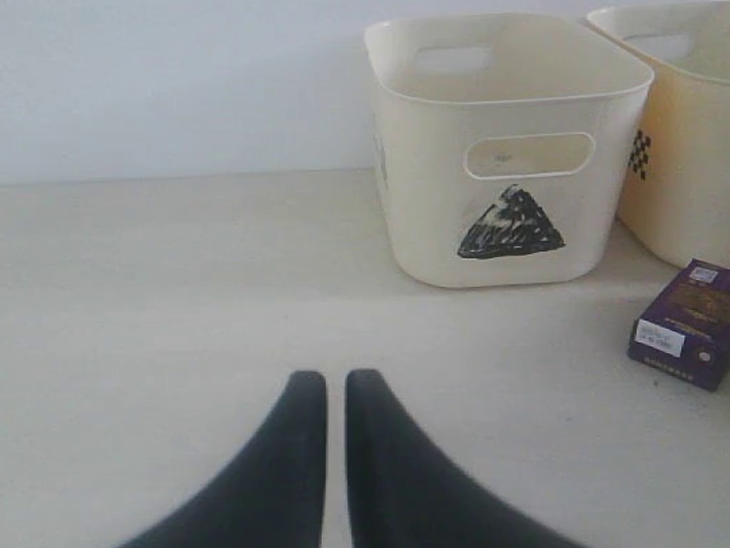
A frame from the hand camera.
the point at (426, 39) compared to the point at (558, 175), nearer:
The point at (558, 175)
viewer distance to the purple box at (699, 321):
0.39 m
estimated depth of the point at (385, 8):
0.60 m
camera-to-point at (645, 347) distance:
0.40 m
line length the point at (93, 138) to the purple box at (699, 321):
0.55 m
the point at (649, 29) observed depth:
0.62 m
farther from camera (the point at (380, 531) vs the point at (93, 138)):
The point at (93, 138)
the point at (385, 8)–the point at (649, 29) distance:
0.24 m
